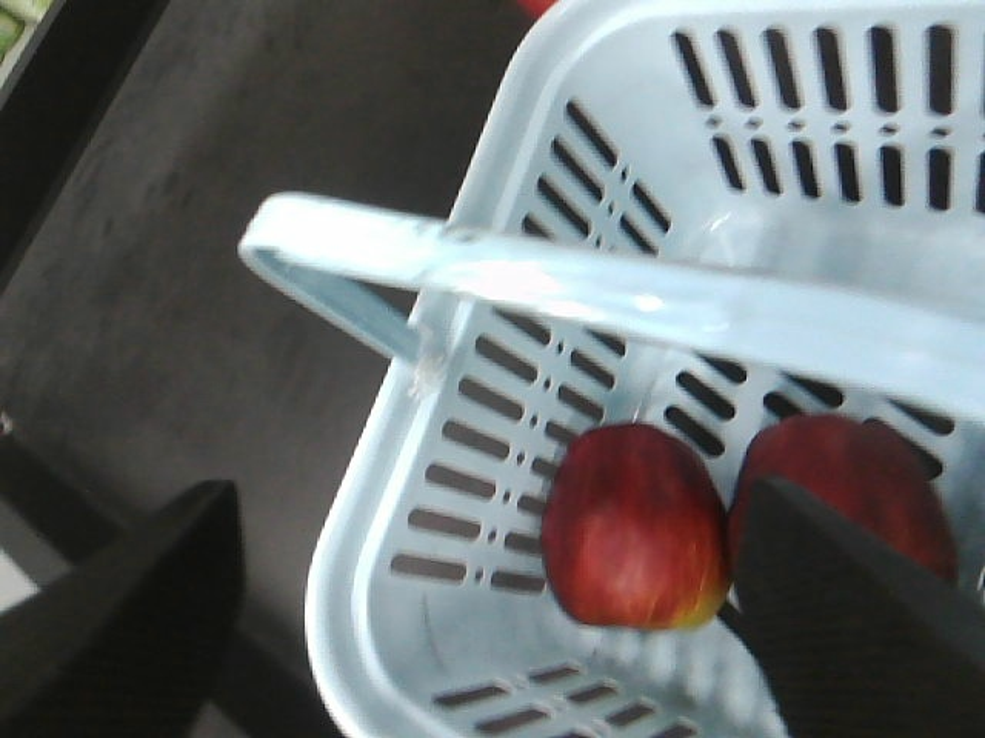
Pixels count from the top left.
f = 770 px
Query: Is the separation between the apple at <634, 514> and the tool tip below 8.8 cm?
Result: no
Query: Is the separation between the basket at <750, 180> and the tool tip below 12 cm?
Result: no
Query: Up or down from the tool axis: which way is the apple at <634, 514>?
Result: down
